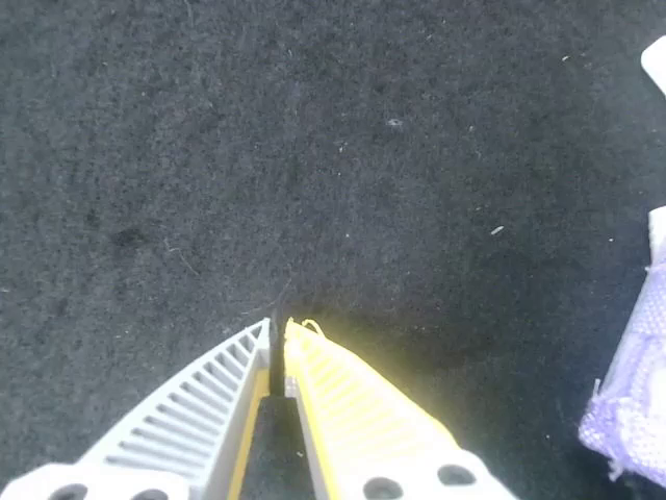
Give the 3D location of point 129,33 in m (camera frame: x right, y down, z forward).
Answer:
(-0.040, -0.043, 0.092)

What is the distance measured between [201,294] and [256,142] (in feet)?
0.107

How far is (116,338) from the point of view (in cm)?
9.0

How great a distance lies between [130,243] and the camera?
0.301 feet

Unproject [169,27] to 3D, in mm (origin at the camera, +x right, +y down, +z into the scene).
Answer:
(-32, -44, 94)

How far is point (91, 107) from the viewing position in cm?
9.1

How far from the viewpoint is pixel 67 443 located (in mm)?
88

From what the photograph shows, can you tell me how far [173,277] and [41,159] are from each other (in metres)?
0.033

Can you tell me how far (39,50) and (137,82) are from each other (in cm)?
1.9

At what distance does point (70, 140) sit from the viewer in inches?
3.56

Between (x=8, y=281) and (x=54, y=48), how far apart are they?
45 mm

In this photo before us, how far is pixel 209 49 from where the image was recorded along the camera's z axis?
0.095 meters

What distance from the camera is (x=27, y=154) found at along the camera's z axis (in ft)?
0.293

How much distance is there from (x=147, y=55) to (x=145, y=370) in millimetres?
61

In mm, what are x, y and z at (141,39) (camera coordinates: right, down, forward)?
(-38, -42, 93)

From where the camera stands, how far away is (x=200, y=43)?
9.5 centimetres

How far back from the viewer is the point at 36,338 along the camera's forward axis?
0.090 m
